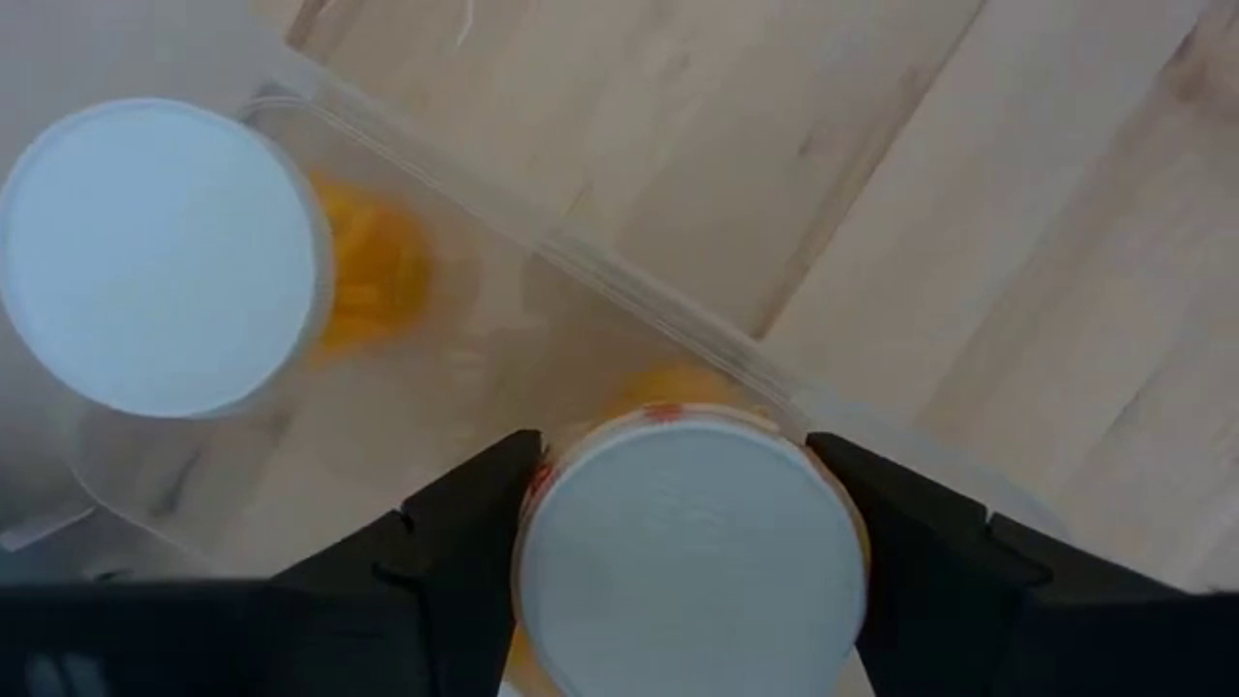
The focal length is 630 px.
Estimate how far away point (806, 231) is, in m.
0.159
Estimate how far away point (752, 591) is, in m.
0.078
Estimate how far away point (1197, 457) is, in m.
0.170
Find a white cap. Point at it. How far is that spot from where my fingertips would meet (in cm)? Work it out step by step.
Where the fingertips would meet: pixel (682, 464), depth ≈ 11.0 cm
White cap: pixel (165, 244), depth ≈ 8.7 cm
Ahead = object depth - fingertip depth = 8.7 - 11.0 = -2.3 cm
Right of the fingertips ≈ -7.4 cm
Down from the fingertips ≈ -3.4 cm
Distance = sqrt(ahead^2 + right^2 + down^2) = sqrt((-2.3)^2 + (-7.4)^2 + (-3.4)^2) = 8.5 cm
